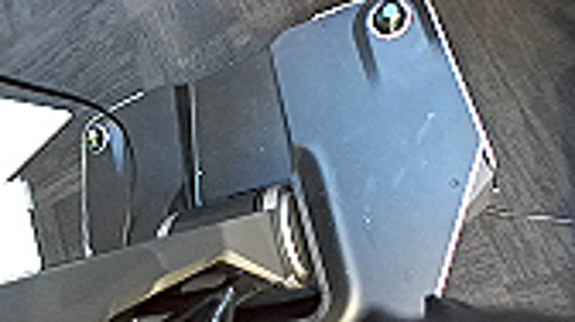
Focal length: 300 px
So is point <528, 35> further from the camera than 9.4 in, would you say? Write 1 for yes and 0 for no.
1
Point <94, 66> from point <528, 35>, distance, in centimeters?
approx. 113.3 cm
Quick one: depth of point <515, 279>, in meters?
approx. 0.563 m
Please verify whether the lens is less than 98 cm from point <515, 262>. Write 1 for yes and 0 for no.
1
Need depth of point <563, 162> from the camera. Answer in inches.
approx. 22.4 in
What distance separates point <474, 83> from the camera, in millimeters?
approx. 620 mm
